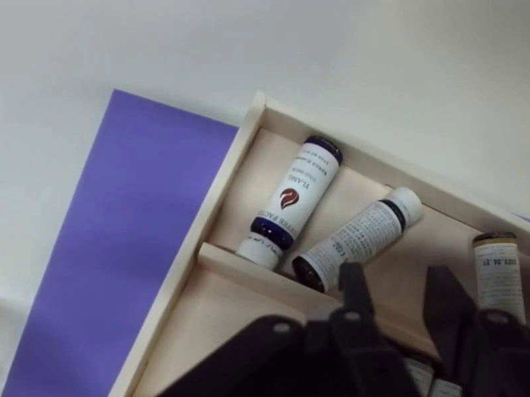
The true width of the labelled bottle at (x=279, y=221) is 22 mm.
